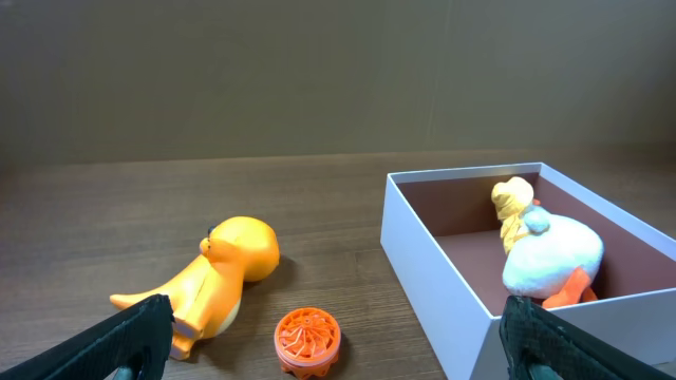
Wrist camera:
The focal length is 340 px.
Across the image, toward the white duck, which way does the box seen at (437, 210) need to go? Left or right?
right

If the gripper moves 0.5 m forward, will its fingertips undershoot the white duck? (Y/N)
N

